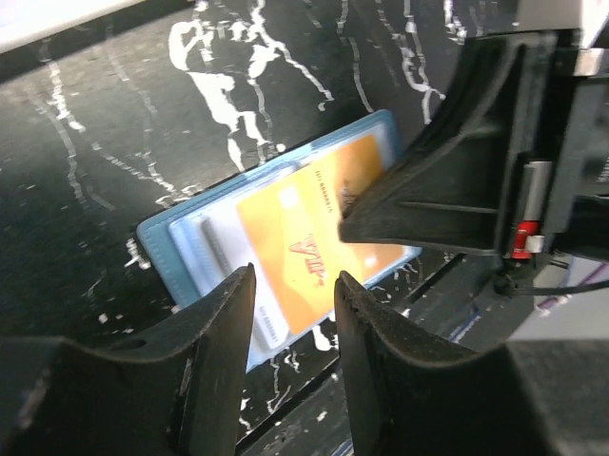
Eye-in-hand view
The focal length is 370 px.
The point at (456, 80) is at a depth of 18.8 cm.
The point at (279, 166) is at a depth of 19.5 cm.
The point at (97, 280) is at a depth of 16.3 cm.
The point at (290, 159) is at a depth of 19.9 cm.
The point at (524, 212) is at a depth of 17.2 cm.
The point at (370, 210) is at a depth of 19.7 cm.
